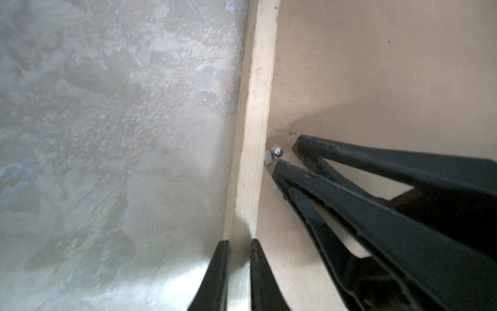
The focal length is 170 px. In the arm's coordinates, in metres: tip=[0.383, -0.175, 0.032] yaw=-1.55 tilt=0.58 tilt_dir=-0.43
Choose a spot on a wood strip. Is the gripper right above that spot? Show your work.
Wood strip: at (256, 81)
Going straight down, the gripper lands at: (237, 250)
Error right in the picture: about 0.011 m
Error up in the picture: about 0.088 m
Picture right, in the arm's axes = (cos(yaw), sin(yaw)) = (cos(-1.55), sin(-1.55)) = (0.021, -1.000)
Picture up, in the arm's axes = (-sin(yaw), cos(yaw)) = (1.000, 0.021)
Move = error right * picture right + error up * picture up = 0.011 * (0.021, -1.000) + 0.088 * (1.000, 0.021) = (0.088, -0.009) m
Goal = tip + move = (0.383, -0.175) + (0.088, -0.009) = (0.471, -0.184) m
Distance to move = sqrt(0.088^2 + (-0.009)^2) = 0.088 m
Lined up (within 0.02 m)? 0.088 >= 0.02, so no
